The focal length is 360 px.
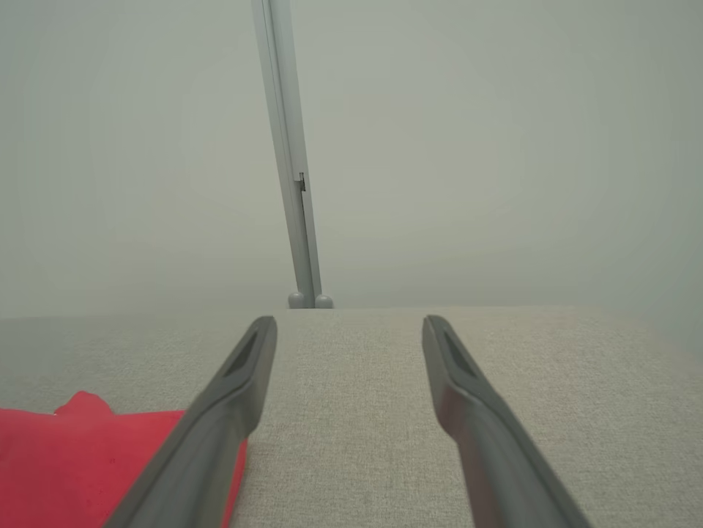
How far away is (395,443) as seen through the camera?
26.9 cm

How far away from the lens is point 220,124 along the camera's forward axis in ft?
2.311

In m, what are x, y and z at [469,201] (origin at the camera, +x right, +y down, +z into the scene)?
(0.218, -0.117, 0.696)

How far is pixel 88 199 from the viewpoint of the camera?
78.9cm

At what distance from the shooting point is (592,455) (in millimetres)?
258

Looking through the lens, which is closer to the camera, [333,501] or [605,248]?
[333,501]

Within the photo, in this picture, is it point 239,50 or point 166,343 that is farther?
point 239,50

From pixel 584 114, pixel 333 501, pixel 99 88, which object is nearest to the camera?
pixel 333 501

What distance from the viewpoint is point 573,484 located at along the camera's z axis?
0.776ft

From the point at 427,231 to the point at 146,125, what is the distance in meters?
0.590

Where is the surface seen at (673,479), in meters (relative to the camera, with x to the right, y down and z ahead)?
(0.224, 0.149, 0.236)

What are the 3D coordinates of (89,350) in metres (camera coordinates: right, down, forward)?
(-0.323, 0.105, 0.425)

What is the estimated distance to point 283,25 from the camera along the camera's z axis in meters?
0.624

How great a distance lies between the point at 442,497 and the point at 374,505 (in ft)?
0.150

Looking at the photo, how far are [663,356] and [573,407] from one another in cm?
15.4

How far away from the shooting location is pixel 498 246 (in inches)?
28.46

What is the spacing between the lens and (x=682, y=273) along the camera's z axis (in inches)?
27.36

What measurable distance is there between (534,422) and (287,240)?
605 millimetres

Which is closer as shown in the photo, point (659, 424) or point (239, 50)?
point (659, 424)

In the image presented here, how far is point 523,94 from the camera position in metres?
0.619

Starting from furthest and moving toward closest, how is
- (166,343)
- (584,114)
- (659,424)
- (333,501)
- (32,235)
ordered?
(32,235)
(584,114)
(166,343)
(659,424)
(333,501)

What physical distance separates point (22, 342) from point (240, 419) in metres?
0.580

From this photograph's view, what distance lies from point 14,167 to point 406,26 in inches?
34.07
